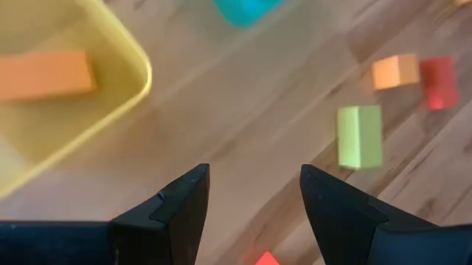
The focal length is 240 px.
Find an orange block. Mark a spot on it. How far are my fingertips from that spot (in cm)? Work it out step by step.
Where the fingertips would meet: pixel (259, 176), depth ~ 11.0 cm
Orange block: pixel (44, 73), depth ~ 16.7 cm
Forward = object depth - fingertip depth = 16.7 - 11.0 = 5.7 cm
Right of the fingertips ~ -14.7 cm
Down from the fingertips ~ -6.2 cm
Distance = sqrt(forward**2 + right**2 + down**2) = sqrt(5.7**2 + (-14.7)**2 + (-6.2)**2) = 16.9 cm
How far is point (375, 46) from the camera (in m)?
0.265
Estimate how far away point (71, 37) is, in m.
0.185
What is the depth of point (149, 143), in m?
0.203
